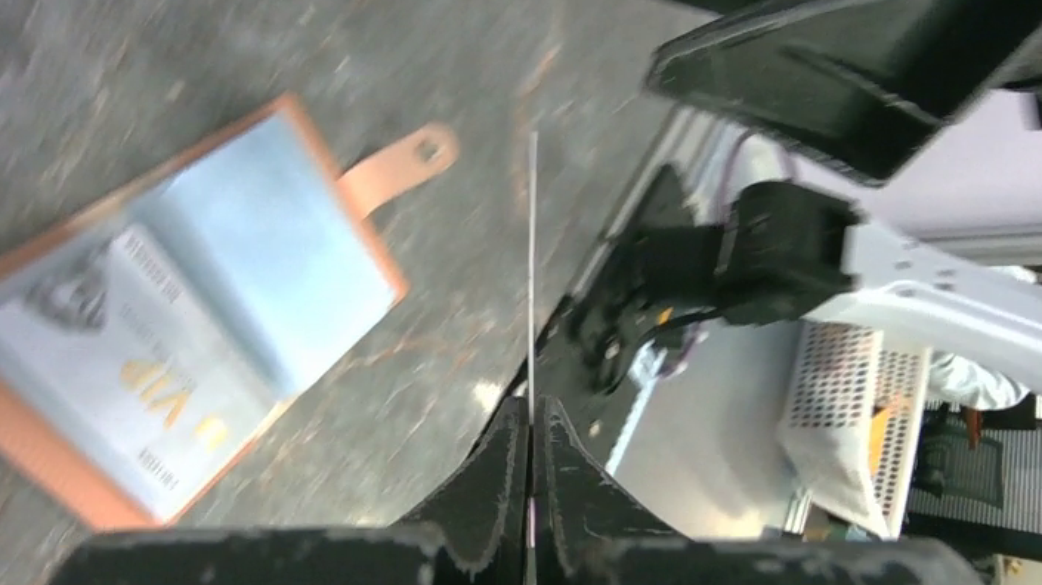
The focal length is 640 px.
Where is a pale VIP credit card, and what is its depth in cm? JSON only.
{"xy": [148, 390], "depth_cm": 23.0}
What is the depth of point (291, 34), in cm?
27.1
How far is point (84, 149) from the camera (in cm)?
21.3
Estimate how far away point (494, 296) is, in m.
0.375
